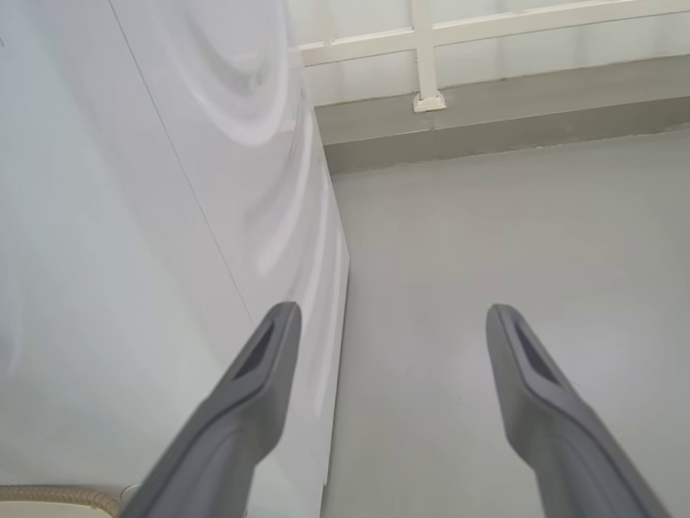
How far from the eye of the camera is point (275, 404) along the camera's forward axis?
86 millimetres

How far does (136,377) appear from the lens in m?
0.307

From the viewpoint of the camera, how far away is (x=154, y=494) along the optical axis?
0.063 metres

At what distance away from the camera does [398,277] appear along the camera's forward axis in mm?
754

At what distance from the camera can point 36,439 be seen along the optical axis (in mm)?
361

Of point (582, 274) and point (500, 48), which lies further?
point (500, 48)

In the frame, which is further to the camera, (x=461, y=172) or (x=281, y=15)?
(x=461, y=172)

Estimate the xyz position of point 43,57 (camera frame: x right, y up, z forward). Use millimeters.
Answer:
(-118, 79, 192)

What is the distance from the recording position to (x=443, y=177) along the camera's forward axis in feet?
3.232

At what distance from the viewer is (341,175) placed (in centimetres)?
108.3

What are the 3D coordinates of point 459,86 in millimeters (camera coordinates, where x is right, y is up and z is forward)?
(291, 440, 1197)

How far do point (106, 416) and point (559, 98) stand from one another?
106.9 centimetres

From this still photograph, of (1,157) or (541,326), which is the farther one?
(541,326)

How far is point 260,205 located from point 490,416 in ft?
1.145

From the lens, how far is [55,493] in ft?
1.301

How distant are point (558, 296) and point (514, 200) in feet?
0.890

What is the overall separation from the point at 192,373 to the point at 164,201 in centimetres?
11.4
